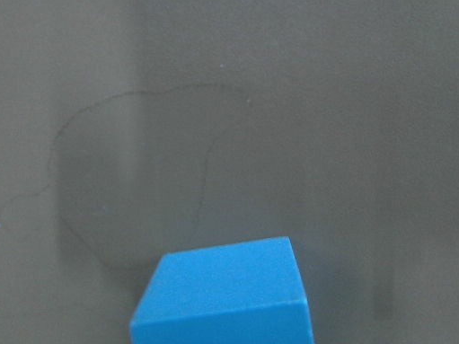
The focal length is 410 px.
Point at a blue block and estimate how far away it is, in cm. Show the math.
Pixel: (237, 294)
Edge pixels: (145, 290), (304, 290)
Size in pixels = 304 - 145 = 159 px
True size: about 5.2 cm
Distance from the camera = focal length * true size / size in pixels = 410 * 5.2 / 159 = 13.4 cm
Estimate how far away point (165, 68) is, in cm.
16.0
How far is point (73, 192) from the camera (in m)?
0.165
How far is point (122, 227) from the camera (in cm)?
16.7
